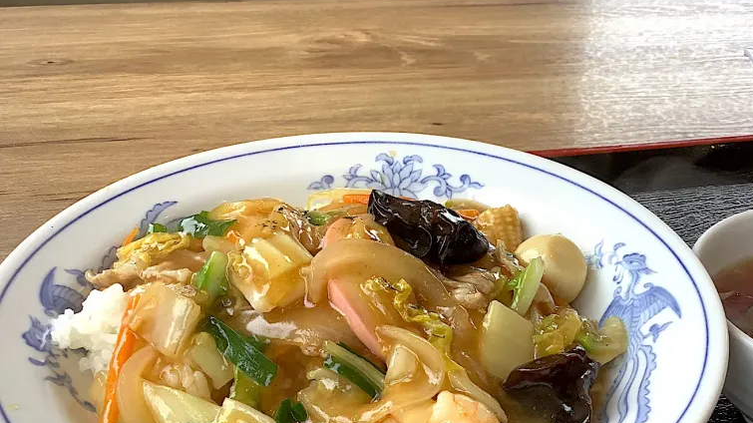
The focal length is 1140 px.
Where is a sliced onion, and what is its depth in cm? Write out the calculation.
Pixel: (392, 272)
Endpoints: (318, 252), (476, 328)
Span in the image = √((476 − 318)² + (328 − 252)²) = 175 px
True span ≈ 5.8 cm
Distance = focal length × true span / span in the image = 1140 × 5.8 / 175 = 37.8 cm
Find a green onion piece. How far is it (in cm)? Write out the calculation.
Pixel: (241, 352)
Endpoints: (206, 320), (271, 379)
Span in the image = √((271 − 206)² + (379 − 320)²) = 88 px
True span ≈ 2.8 cm
Distance = focal length × true span / span in the image = 1140 × 2.8 / 88 = 36.3 cm
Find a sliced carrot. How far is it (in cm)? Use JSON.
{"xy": [113, 373], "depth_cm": 36.3}
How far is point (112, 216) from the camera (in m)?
0.41
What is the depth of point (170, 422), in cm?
35.4
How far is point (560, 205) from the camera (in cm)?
43.7
